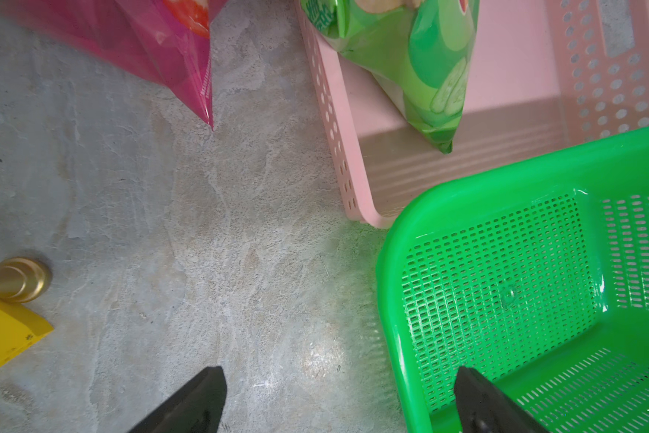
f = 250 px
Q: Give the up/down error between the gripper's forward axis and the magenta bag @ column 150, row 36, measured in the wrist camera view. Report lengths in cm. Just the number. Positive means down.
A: -11.4
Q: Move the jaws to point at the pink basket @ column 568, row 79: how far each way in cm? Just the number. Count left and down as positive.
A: (-27.5, -10.5)
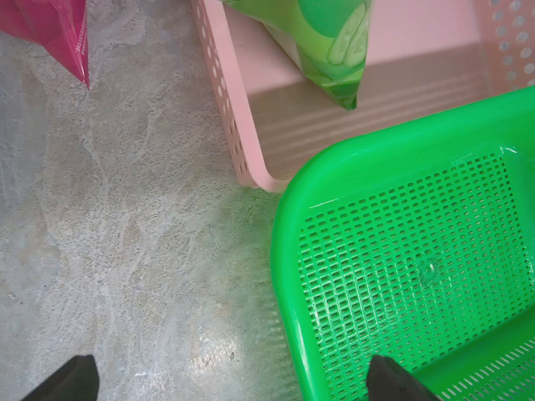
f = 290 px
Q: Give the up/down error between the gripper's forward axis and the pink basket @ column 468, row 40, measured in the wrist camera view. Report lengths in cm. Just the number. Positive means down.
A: -8.6
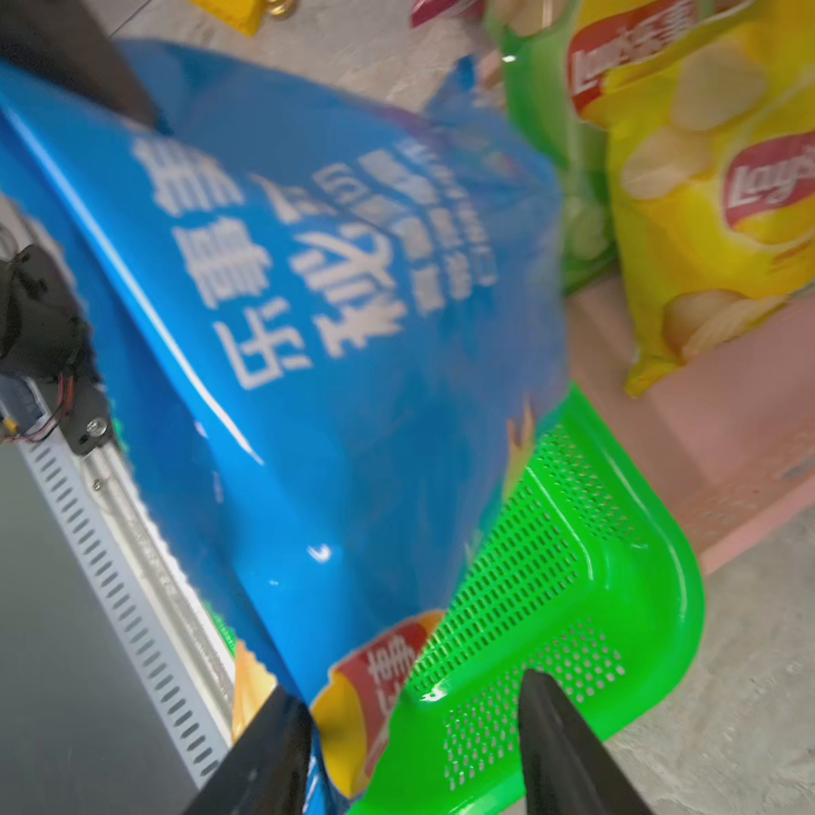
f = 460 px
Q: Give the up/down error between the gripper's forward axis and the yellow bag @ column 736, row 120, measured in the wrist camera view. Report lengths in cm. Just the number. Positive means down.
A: -11.6
